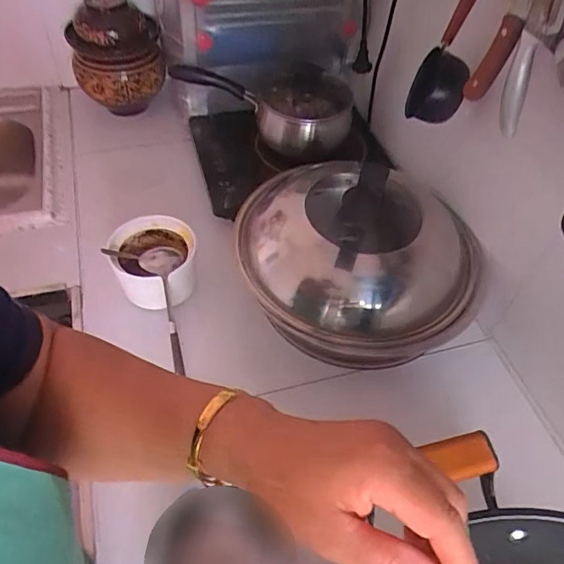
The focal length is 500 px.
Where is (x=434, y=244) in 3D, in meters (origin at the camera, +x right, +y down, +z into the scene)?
(0.204, -0.050, 0.670)

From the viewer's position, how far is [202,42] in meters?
0.93

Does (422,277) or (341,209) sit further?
(341,209)

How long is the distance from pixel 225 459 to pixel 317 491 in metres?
0.06

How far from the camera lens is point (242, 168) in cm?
104.3

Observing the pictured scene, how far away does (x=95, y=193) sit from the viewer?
1148 millimetres

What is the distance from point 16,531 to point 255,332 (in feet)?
1.81

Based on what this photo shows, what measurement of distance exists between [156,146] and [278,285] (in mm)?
526

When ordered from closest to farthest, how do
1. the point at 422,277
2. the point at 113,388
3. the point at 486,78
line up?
1. the point at 113,388
2. the point at 486,78
3. the point at 422,277

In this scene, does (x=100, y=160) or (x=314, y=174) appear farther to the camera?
(x=100, y=160)

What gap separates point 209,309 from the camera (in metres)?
0.79

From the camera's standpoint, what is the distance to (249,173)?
1.03 m

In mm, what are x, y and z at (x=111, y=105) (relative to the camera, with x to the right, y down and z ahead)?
(-371, -384, 1090)

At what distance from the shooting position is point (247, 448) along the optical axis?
267 millimetres

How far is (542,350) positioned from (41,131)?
1042 millimetres

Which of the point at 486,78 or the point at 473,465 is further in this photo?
the point at 486,78

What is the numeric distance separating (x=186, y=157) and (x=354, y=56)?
0.38 metres

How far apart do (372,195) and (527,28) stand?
0.25 meters

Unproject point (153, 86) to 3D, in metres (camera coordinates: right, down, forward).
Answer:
(-0.279, -0.422, 1.083)

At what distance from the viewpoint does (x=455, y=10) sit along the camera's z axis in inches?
22.49

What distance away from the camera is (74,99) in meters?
1.19

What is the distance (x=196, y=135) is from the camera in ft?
3.58

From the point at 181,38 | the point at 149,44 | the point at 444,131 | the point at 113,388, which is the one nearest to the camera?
the point at 113,388
